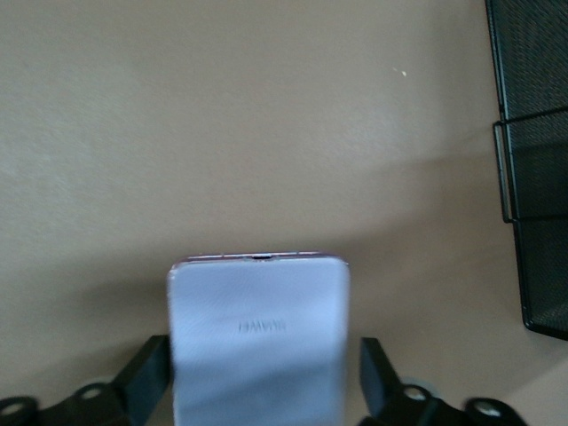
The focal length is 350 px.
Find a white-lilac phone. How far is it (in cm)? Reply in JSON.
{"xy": [256, 329], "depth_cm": 13.9}
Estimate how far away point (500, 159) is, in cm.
30.1
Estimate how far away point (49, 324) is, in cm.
16.2
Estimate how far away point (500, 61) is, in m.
0.299
